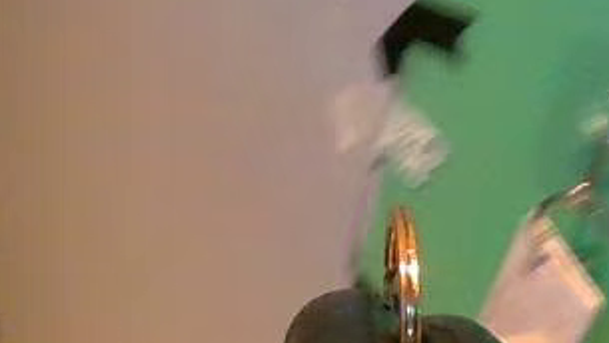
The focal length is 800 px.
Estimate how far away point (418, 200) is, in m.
0.270
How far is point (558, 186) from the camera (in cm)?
22.3
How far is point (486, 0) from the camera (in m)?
0.231
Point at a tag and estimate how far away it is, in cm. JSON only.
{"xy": [546, 302], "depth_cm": 23.3}
